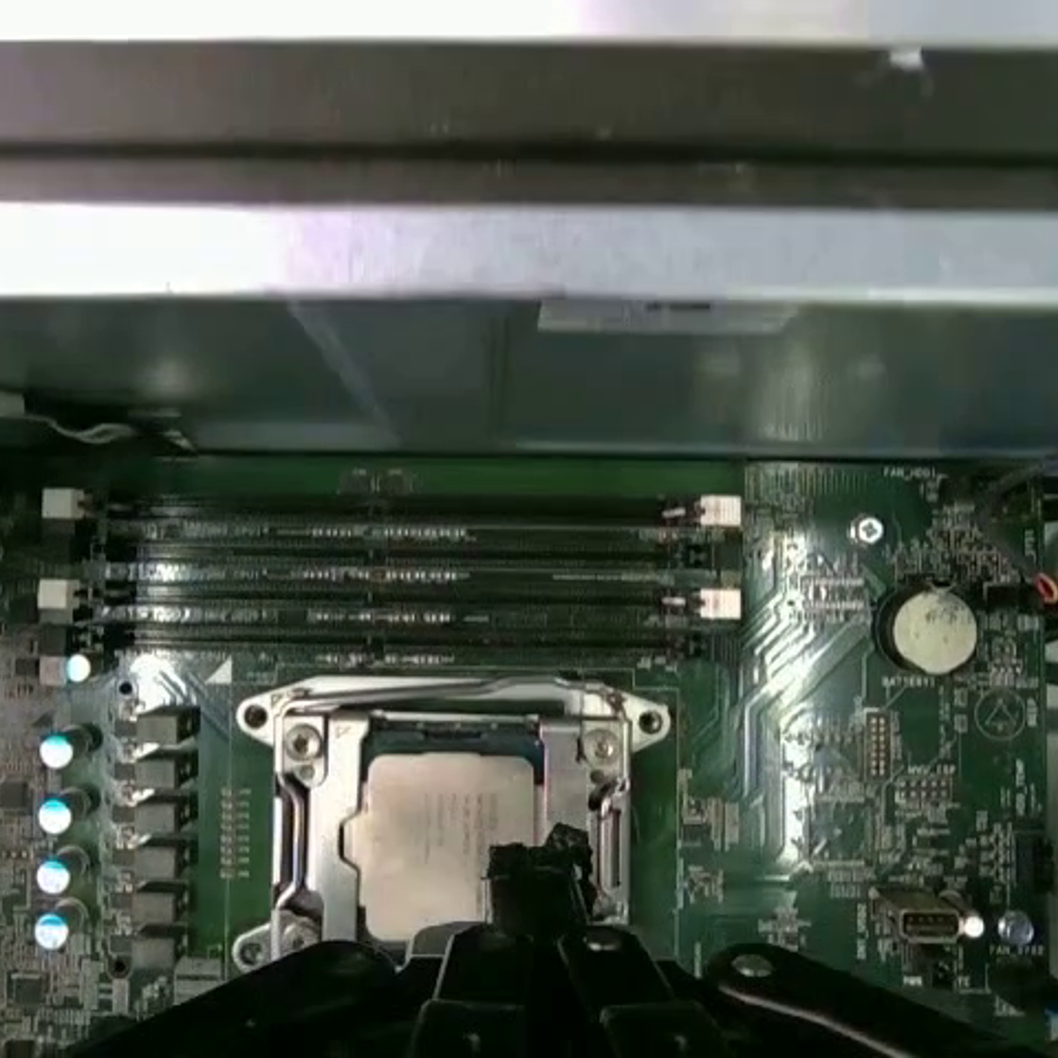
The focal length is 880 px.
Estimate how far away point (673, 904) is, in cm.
20.9
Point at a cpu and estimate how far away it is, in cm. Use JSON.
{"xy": [441, 838], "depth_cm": 20.2}
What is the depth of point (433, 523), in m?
0.21
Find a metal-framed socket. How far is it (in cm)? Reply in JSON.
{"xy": [307, 772], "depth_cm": 20.7}
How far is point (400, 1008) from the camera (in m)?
0.10
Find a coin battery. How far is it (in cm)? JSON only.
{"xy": [926, 629], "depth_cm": 20.6}
